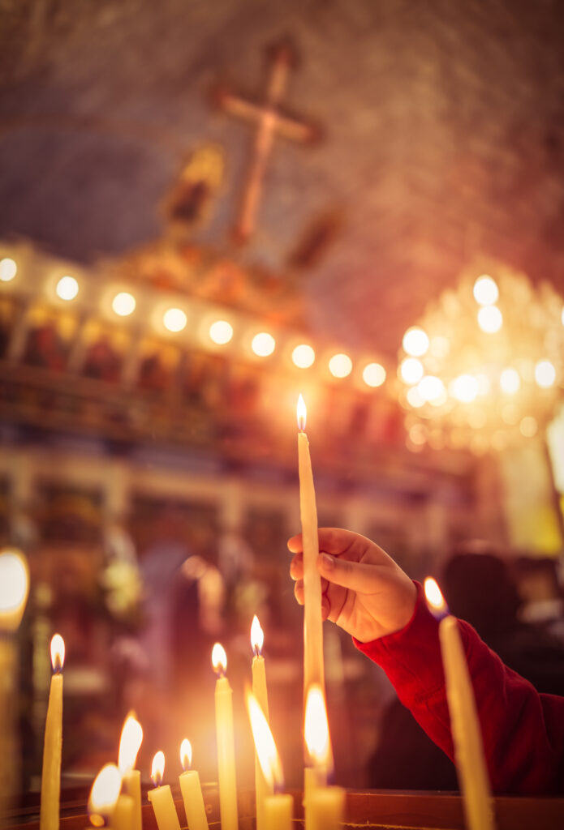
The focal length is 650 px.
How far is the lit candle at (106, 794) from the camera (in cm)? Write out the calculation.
Edge pixels: (114, 764), (93, 826)
True size ≈ 6.3 cm
Size in the image = √((114 − 93)² + (826 − 764)²) = 65 px
Distance = focal length × true size ÷ size in the image = 650 × 6.3 ÷ 65 = 63.0 cm
